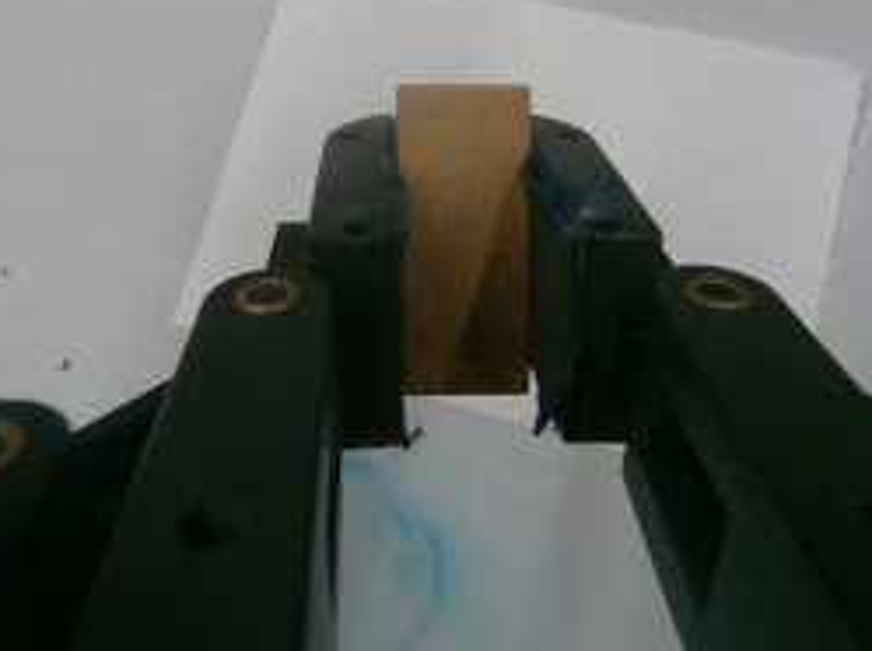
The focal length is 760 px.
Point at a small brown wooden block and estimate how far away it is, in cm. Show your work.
Location: (460, 120)
Opposite edges: (464, 85), (464, 393)
Apparent size = 393 − 85 = 308 px
Actual size ≈ 4.0 cm
Depth = focal length × actual size / apparent size = 760 × 4.0 / 308 = 9.9 cm
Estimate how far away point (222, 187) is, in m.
0.19
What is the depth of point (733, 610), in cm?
6.0
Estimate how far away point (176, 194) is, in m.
0.19
